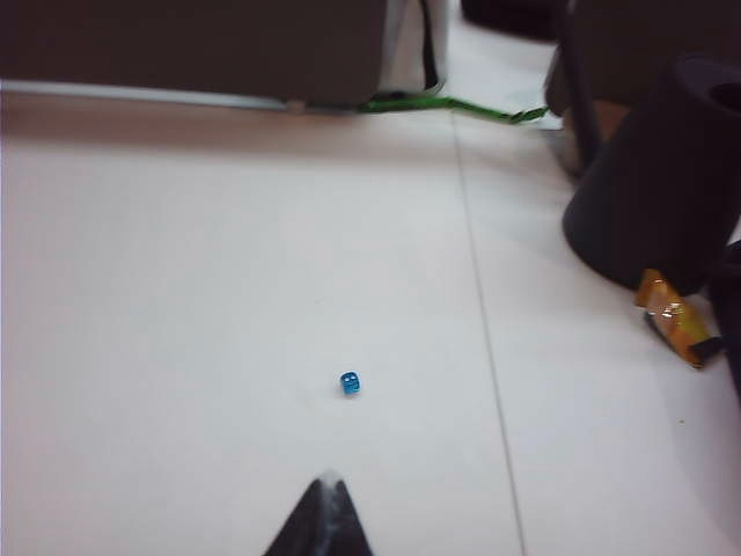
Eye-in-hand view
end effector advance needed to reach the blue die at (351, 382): 8.8 inches
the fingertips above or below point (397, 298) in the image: below
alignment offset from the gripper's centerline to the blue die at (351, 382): 0.6 inches to the left, 7.2 inches down
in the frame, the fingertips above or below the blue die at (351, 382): below
